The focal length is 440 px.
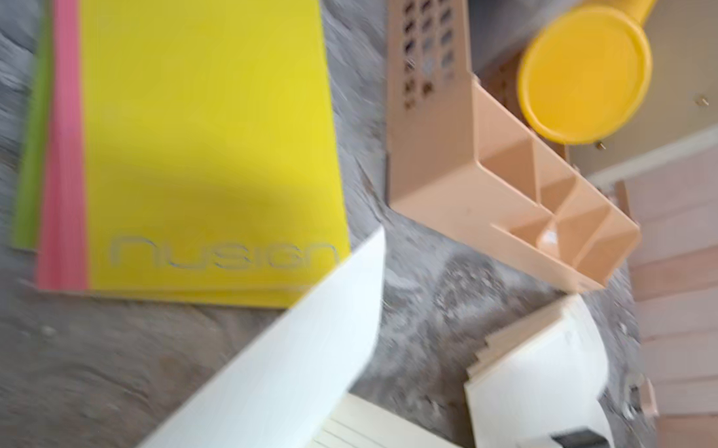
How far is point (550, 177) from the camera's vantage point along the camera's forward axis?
40.9 cm

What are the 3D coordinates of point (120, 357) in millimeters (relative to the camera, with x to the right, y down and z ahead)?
(-110, 60, 214)

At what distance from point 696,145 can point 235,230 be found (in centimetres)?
38.6

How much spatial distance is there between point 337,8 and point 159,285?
0.273 meters

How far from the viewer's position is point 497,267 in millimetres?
441

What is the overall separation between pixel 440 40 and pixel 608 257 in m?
0.321

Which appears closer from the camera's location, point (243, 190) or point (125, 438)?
point (125, 438)

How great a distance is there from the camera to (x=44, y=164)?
0.209m

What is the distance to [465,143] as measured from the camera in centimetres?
30.1

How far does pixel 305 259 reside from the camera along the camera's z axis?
26.4cm

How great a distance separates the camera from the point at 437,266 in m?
0.382

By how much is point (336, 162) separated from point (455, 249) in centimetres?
16.5

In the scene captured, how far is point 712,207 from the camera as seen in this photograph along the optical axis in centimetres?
67.2

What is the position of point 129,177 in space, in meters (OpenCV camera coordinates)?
(-0.107, -0.019, 0.225)

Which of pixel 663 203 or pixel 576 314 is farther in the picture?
pixel 663 203

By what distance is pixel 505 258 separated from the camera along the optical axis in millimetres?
437

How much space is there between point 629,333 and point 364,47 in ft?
1.843

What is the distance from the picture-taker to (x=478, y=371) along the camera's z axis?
33.7 cm

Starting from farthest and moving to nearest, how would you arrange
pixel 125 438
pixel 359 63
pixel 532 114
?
pixel 359 63, pixel 532 114, pixel 125 438

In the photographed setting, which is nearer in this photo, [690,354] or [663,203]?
[690,354]

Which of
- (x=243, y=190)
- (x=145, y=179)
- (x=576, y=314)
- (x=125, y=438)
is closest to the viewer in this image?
(x=125, y=438)

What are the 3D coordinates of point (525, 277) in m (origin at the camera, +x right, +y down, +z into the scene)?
(0.187, 0.057, 0.471)

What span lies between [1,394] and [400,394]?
0.725 ft
